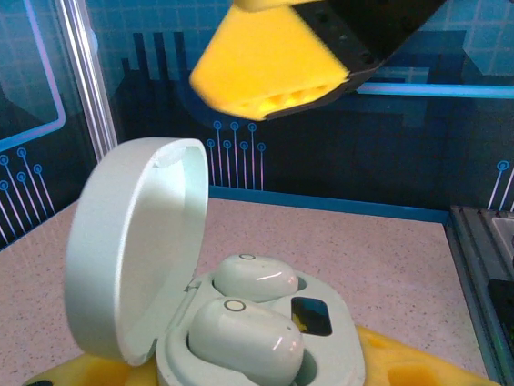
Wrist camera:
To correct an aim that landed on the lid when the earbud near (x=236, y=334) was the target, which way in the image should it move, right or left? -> Right.
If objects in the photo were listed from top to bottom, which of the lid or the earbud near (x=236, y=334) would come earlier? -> The lid.
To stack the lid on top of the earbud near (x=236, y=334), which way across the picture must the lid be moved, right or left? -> Right.
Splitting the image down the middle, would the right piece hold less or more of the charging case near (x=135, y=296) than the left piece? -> Less.
